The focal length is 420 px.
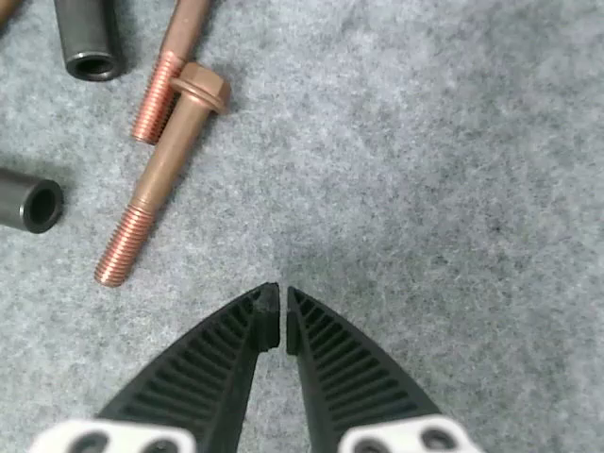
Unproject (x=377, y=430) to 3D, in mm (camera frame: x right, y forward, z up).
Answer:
(12, 75, -36)

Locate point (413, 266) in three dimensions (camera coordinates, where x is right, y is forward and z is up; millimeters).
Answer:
(33, 137, -13)

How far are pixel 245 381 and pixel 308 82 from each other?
9.7 centimetres

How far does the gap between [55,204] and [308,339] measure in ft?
0.325

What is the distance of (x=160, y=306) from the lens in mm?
141

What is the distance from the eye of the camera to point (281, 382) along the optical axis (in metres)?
0.136

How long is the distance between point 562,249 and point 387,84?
7.7cm

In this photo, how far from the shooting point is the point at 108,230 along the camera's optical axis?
14.4cm

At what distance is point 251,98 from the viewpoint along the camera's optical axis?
0.145 metres

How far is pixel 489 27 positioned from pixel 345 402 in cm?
12.7

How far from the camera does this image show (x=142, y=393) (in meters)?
0.085

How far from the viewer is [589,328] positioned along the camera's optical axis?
0.132 m

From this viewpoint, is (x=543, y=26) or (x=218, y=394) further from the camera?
(x=543, y=26)

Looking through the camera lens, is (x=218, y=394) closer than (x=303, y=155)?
Yes

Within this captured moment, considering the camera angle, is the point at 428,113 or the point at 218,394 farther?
the point at 428,113

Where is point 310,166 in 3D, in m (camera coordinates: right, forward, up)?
(0.000, 0.142, 0.020)

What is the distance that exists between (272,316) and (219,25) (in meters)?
0.102

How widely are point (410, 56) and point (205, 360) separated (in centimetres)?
11.4

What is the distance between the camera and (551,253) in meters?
0.134

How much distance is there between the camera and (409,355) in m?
0.135

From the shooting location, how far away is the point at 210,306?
0.140 meters
